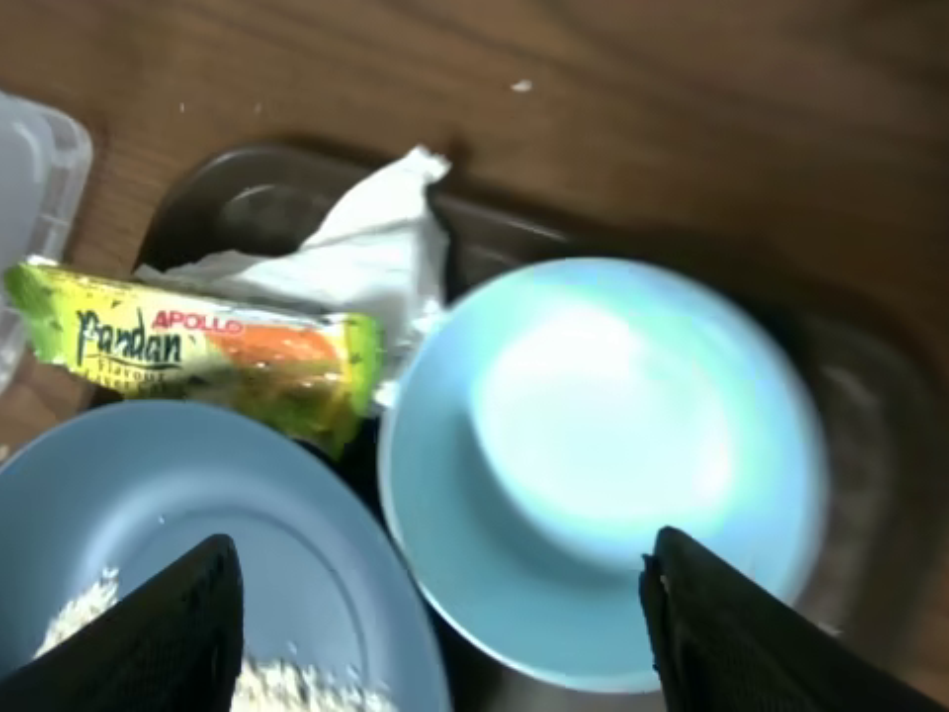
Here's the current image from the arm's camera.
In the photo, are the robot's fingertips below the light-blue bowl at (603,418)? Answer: Yes.
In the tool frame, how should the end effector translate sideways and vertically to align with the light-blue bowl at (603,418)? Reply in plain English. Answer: To center the light-blue bowl at (603,418) on the tool axis, the gripper moves 5.9 cm right and 4.3 cm down.
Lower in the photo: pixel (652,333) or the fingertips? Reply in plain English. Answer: The fingertips are lower in the photo.
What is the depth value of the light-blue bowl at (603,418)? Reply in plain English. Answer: The light-blue bowl at (603,418) has a depth from the camera of 22.5 cm.
